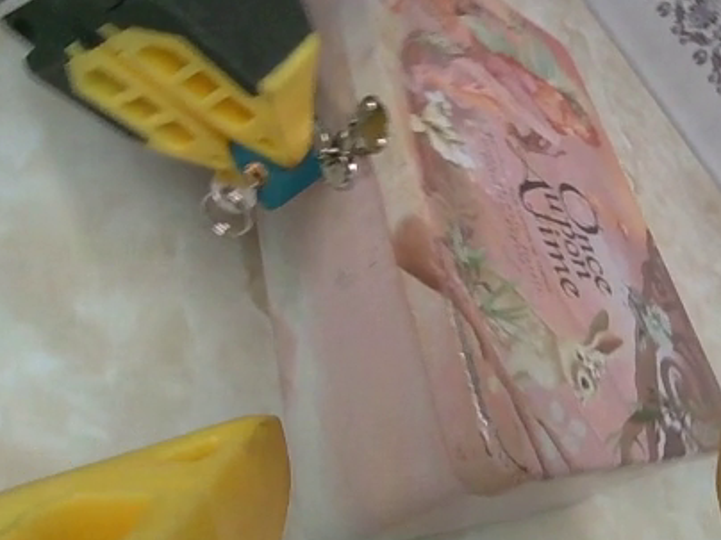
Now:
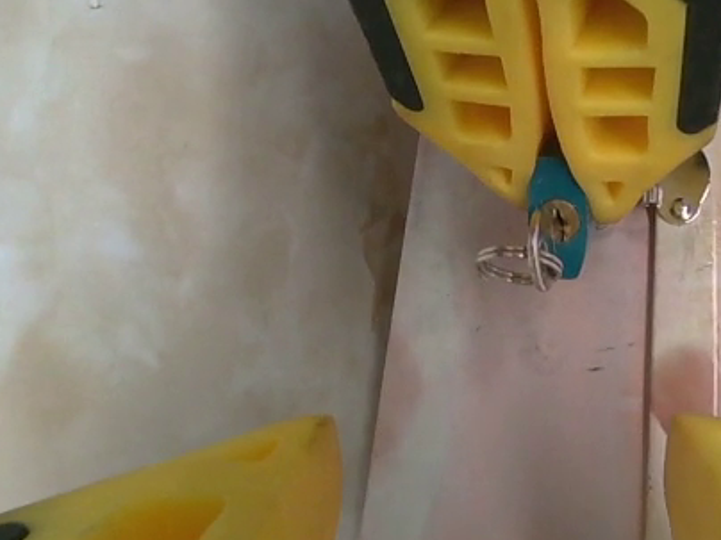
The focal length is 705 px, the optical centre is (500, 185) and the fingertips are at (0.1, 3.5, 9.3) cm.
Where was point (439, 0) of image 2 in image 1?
[100, 80]
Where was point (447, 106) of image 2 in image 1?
[156, 132]
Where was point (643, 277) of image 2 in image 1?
[377, 194]
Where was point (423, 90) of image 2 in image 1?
[138, 129]
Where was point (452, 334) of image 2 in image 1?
[301, 296]
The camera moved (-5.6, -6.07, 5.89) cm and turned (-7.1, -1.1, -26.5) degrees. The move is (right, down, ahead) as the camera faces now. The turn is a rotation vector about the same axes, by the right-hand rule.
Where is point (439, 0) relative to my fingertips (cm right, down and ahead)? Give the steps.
In image 1: (100, 80)
Lens distortion: small
Corrected for the turn = (100, 80) rotated by (7.1, 1.1, 26.5) degrees = (212, -179)
Shift in x = 212 - 439 = -227 px
Pixels from centre = 212 - 500 = -288 px
Depth = (focal length * move right - pixels from centre * move ahead) / shift = (705 * (-5.6) - (-288) * 5.89) / (-227) = (-3948 - (-1696.32)) / (-227) = -2251.68 / (-227) = 9.9 cm
Right of the camera = (x - centre x) * depth / focal length = (439 - 500) * 9.9 / 705 = -0.9 cm
Down from the camera = (y - centre y) * depth / focal length = (0 - 185) * 9.9 / 705 = -2.6 cm
Offset = (right, down, depth) - fingertips = (-0.9, -2.6, 9.9) - (0.1, 3.5, 9.3) = (-1.0, -6.1, 0.6) cm
Would closing now pinch that exact spot? no
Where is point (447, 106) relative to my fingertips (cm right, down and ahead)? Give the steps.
In image 1: (156, 132)
Lens distortion: small
Corrected for the turn = (156, 132) rotated by (7.1, 1.1, 26.5) degrees = (243, -103)
Shift in y = -103 - 106 = -209 px
Pixels from centre = -103 - 185 = -288 px
Depth = (focal length * move down - pixels from centre * move ahead) / shift = (705 * (-6.07) - (-288) * 5.89) / (-209) = (-4279.35 - (-1696.32)) / (-209) = -2583.03 / (-209) = 12.4 cm
Right of the camera = (x - centre x) * depth / focal length = (447 - 500) * 12.4 / 705 = -0.9 cm
Down from the camera = (y - centre y) * depth / focal length = (106 - 185) * 12.4 / 705 = -1.4 cm
Offset = (right, down, depth) - fingertips = (-0.9, -1.4, 12.4) - (0.1, 3.5, 9.3) = (-1.0, -4.9, 3.1) cm
Would closing now pinch that exact spot? no
